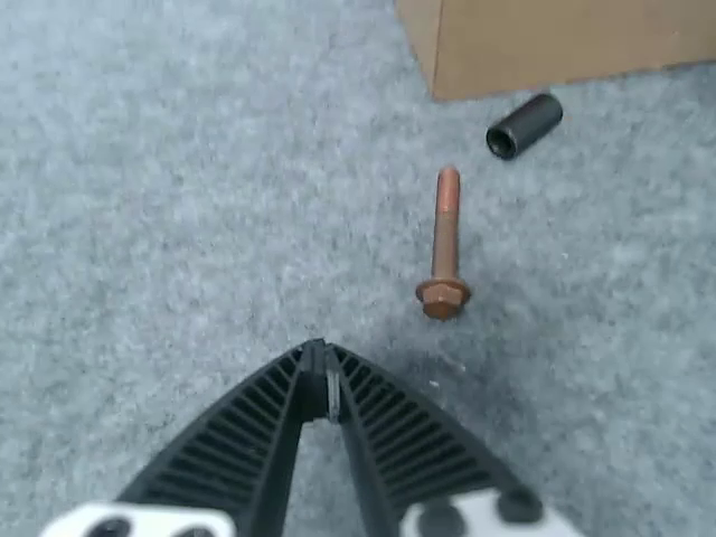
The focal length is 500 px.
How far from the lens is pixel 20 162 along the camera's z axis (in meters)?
0.25

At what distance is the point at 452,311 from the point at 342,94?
143 millimetres

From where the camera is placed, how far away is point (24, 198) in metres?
0.24

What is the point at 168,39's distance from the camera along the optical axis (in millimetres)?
302

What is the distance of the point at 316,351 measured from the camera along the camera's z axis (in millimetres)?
119

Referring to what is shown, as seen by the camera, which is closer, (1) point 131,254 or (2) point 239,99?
(1) point 131,254

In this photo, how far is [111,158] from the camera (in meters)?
0.25

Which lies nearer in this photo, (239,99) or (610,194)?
(610,194)

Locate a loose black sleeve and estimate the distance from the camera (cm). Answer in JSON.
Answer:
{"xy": [524, 125], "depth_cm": 22.9}

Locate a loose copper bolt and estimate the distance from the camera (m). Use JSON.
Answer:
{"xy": [444, 245], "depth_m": 0.204}

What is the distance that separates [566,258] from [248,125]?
166 mm

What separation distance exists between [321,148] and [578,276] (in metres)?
0.13

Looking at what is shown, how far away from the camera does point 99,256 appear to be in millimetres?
221

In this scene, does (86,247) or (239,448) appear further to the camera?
(86,247)

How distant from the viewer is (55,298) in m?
0.21

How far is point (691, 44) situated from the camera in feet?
0.83

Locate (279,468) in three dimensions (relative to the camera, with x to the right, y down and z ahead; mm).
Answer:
(-14, 36, 91)

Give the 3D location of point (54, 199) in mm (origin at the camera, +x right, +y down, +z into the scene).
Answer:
(-143, -33, 240)

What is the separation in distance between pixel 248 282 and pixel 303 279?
23 mm
